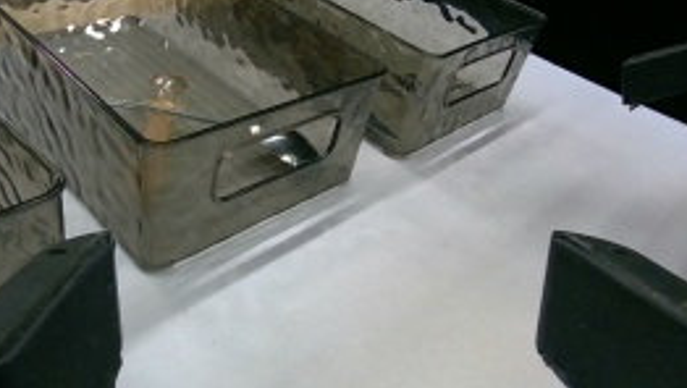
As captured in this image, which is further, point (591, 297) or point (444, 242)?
point (444, 242)

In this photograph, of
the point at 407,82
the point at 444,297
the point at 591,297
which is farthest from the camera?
the point at 407,82

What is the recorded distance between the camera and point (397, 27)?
532 millimetres

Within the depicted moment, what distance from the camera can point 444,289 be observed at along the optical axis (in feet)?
1.000

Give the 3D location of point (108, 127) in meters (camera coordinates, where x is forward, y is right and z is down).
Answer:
(0.233, -0.099, -0.028)

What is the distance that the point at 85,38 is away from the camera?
42.7cm

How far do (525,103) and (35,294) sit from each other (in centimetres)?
48.9

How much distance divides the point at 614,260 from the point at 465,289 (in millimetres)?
232

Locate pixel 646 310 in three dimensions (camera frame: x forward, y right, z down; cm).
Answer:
(7.4, 3.7, 1.5)

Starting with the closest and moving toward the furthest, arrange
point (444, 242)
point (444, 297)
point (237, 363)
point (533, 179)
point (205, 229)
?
point (237, 363)
point (205, 229)
point (444, 297)
point (444, 242)
point (533, 179)

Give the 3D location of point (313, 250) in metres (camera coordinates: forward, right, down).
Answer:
(0.305, -0.017, 0.030)

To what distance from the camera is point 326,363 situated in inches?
9.83

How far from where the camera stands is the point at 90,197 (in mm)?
278

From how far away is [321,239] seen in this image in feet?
1.025

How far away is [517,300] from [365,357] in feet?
0.330

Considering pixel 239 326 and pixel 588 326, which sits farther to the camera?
pixel 239 326

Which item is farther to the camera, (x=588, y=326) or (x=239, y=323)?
(x=239, y=323)

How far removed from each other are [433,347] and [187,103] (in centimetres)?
23.1

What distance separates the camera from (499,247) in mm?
344

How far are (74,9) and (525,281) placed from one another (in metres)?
0.379

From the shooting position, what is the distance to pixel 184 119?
0.370 metres

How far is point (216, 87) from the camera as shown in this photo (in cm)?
40.9

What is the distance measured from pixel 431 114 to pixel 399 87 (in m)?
0.031
